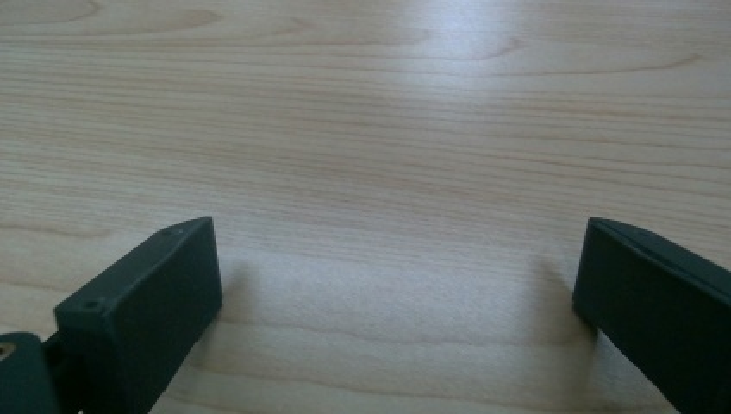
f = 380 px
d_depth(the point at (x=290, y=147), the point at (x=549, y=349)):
3 centimetres.
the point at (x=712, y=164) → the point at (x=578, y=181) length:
4 centimetres.
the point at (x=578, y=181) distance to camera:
11 centimetres.
